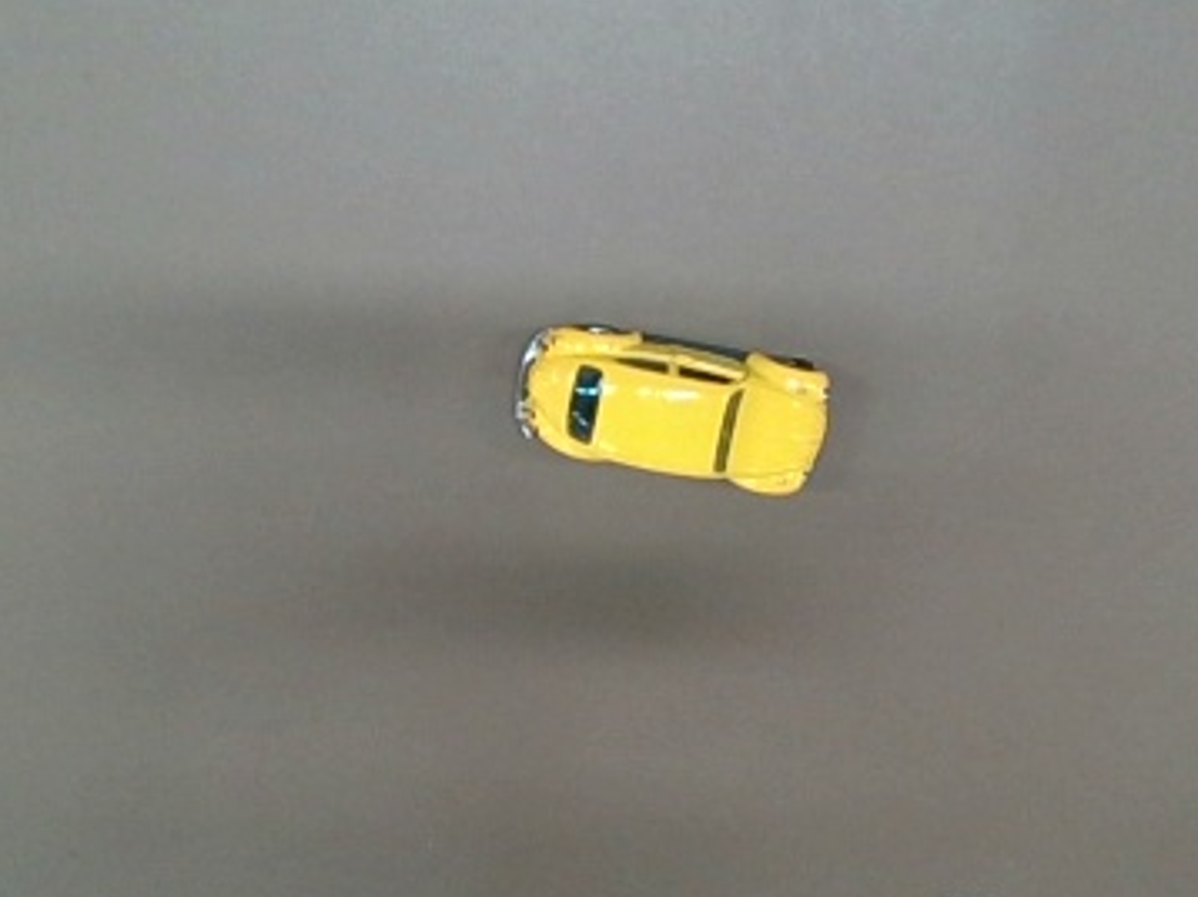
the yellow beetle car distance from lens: 17.3 in
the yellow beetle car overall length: 4.2 in
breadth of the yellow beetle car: 1.8 in
